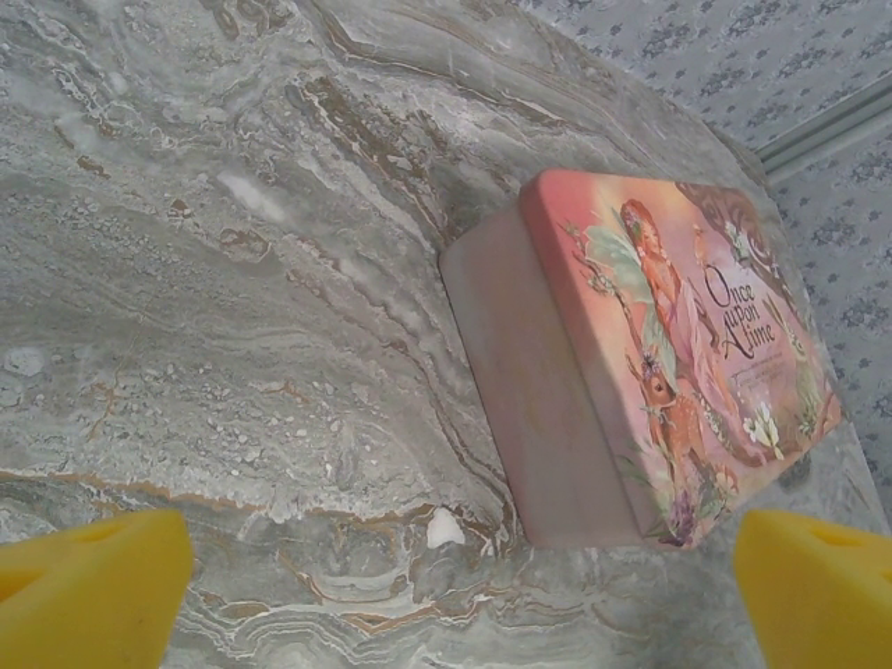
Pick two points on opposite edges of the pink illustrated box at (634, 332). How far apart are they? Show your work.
Actual size: about 17.5 cm
Opposite edges: (580, 173), (704, 533)
Apparent size = sqrt((704 - 580)^2 + (533 - 173)^2) = 381 px
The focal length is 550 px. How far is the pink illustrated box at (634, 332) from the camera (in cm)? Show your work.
Depth = focal length * actual size / apparent size = 550 * 17.5 / 381 = 25.3 cm
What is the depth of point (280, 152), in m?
0.272
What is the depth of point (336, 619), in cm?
21.6
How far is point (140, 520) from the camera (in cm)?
8.4
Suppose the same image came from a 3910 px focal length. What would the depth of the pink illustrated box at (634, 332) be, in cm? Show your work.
Depth = focal length * actual size / apparent size = 3910 * 17.5 / 381 = 179.6 cm
